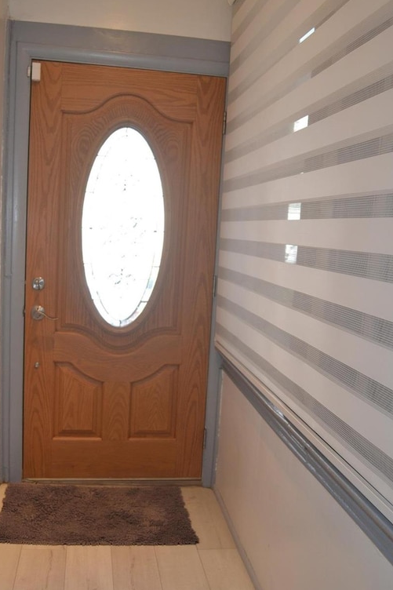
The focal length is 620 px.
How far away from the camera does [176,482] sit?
3.47 m

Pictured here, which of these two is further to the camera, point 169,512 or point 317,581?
point 169,512

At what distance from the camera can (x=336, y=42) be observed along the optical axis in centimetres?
179

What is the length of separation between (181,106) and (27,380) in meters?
1.65

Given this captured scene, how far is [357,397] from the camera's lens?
1550mm

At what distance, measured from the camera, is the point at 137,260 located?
10.9 feet

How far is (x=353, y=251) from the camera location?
5.28 feet

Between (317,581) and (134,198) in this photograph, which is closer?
(317,581)

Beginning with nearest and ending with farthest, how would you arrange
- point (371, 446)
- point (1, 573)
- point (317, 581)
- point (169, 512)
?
point (371, 446)
point (317, 581)
point (1, 573)
point (169, 512)

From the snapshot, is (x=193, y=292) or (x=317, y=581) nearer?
(x=317, y=581)

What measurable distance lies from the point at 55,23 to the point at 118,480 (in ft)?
7.86

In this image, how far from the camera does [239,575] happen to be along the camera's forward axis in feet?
8.50

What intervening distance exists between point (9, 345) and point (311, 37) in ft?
6.95

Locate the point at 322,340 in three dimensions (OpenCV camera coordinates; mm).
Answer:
(359, 132, 1786)

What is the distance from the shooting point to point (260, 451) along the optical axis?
253cm

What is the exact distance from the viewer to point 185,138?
330 centimetres

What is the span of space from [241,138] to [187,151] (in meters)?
0.47

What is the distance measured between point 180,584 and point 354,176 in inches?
70.3

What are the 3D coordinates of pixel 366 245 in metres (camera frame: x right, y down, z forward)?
(0.42, -0.12, 1.53)

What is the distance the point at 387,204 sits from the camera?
1.44 m

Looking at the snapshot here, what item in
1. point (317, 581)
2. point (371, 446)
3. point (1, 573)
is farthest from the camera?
point (1, 573)

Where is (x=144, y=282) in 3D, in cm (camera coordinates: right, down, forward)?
(-28, -6, 334)

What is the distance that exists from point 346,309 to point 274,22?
1.37 m
